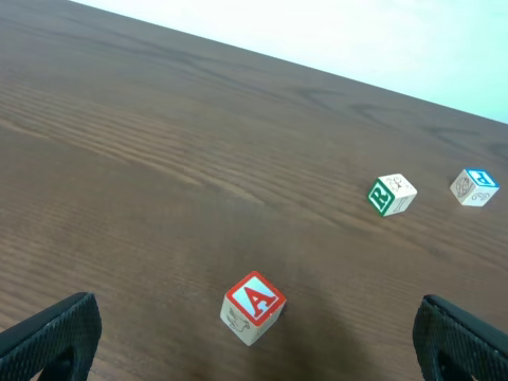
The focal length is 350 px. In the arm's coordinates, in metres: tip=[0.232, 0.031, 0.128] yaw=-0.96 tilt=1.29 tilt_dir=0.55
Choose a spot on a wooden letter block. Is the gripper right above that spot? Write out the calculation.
Wooden letter block: pixel (474, 188)
Spot straight below the gripper: below the image
Gap right in the image ~ 0.261 m
Gap up in the image ~ 0.223 m
Image right, in the arm's axes = (cos(yaw), sin(yaw)) = (cos(-0.96), sin(-0.96)) = (0.574, -0.819)
Image up, in the arm's axes = (-sin(yaw), cos(yaw)) = (0.819, 0.574)
Move = gap right * image right + gap up * image up = 0.261 * (0.574, -0.819) + 0.223 * (0.819, 0.574) = (0.332, -0.086) m
Target = tip + move = (0.232, 0.031) + (0.332, -0.086) = (0.564, -0.055) m
Length of the move = sqrt(0.332**2 + (-0.086)**2) = 0.343 m
Lined up (within 0.02 m)? 0.343 >= 0.02, so no
